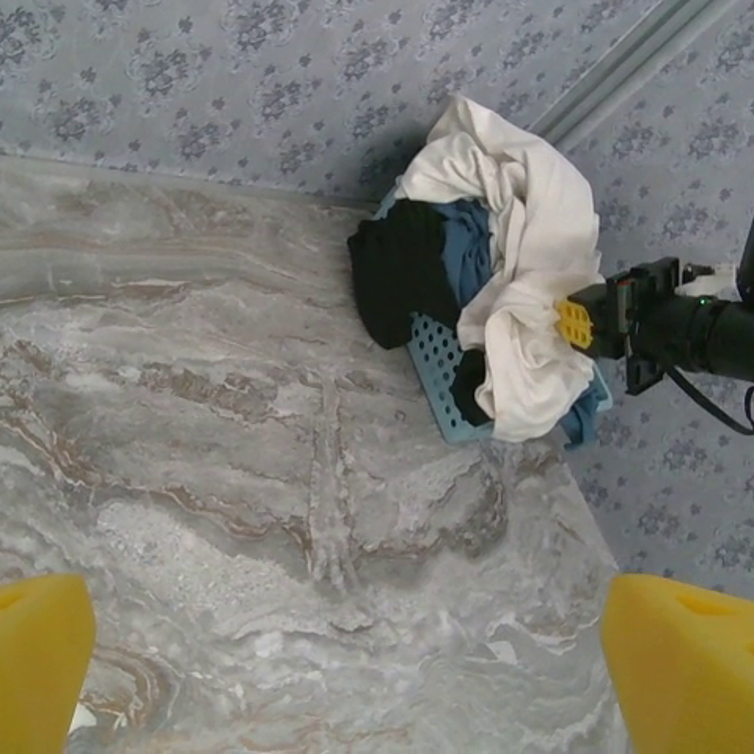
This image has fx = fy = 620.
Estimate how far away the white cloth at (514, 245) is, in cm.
64.1
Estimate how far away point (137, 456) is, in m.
0.445
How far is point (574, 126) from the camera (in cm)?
75.0
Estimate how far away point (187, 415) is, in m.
0.483
